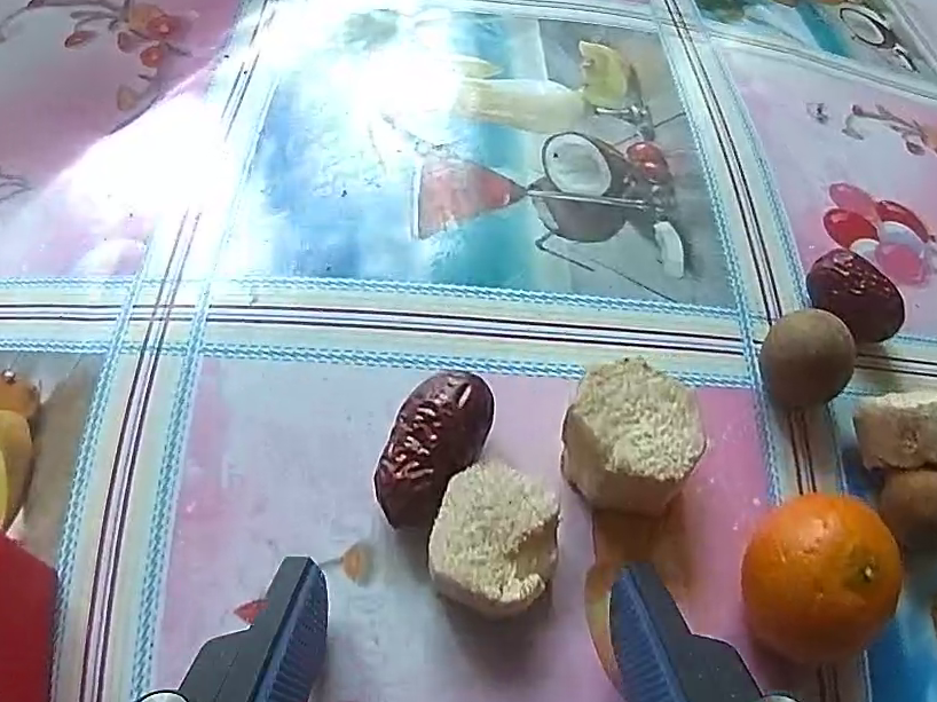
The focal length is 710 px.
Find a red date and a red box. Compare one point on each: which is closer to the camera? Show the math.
Red date: at (432, 446), depth ≈ 13.0 cm
Red box: at (12, 637), depth ≈ 10.0 cm
Compare the depths: 10.0 < 13.0
Answer: red box
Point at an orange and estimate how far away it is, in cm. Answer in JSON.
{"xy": [821, 577], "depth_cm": 11.3}
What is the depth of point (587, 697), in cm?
12.5
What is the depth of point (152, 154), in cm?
17.8
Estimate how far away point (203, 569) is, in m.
0.129
